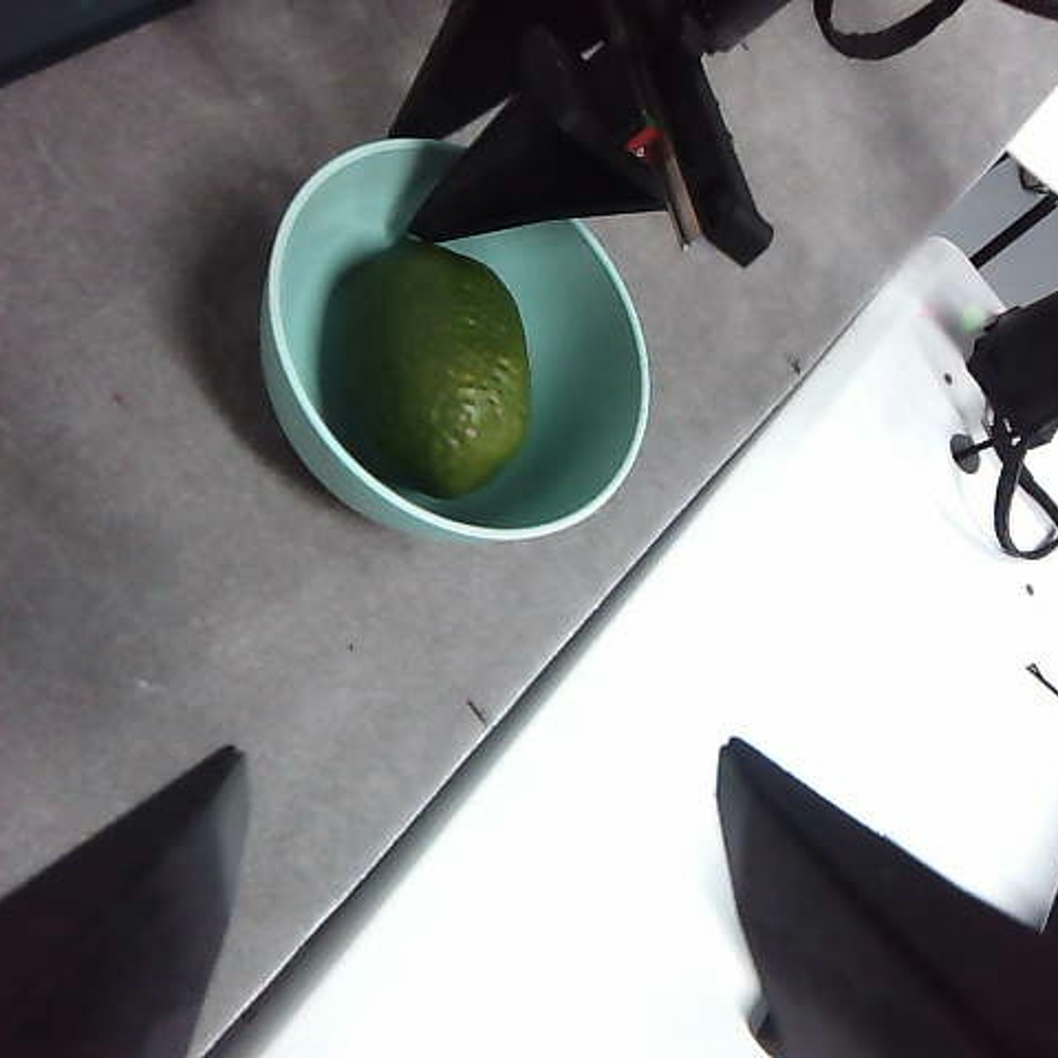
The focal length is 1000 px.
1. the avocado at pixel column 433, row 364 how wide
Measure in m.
Approximately 0.063m.
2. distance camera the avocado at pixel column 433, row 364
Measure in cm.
The camera is 27.8cm from the avocado at pixel column 433, row 364.
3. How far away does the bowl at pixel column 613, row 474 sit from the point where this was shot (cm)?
I'd estimate 28.2cm.
